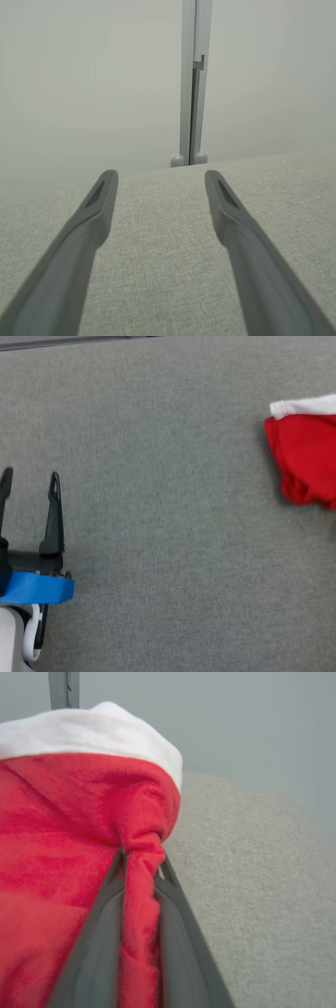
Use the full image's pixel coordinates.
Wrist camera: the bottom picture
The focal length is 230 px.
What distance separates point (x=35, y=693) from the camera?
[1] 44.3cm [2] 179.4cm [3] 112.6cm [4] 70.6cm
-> 1
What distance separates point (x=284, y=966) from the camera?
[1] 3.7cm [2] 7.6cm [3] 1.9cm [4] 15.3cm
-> 4
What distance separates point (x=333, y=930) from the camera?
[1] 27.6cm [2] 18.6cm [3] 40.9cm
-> 2
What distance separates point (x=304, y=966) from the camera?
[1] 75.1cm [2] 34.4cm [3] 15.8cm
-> 3
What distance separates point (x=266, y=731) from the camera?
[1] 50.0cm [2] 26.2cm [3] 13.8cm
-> 1
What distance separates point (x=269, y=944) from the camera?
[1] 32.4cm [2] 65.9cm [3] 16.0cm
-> 3
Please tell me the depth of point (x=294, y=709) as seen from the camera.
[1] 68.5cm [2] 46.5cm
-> 2
